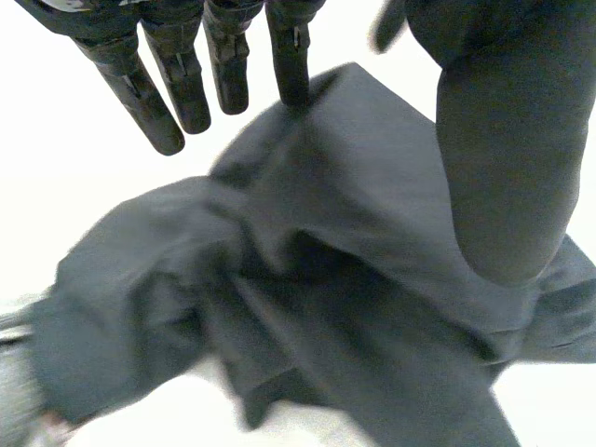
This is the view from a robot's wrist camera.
Guess how far the spot at pixel (113, 430) is from the lens. (Unit: inches) Leave out the unit. 12.4
Judge whether the spot at pixel (19, 114) lies more than 30 inches away from the camera. no
Is the spot at pixel (45, 58) or the spot at pixel (172, 427) the nearer one? spot at pixel (172, 427)
camera to the spot at pixel (229, 434) distance pls
(Unit: inches) Leave out the unit. 12.0
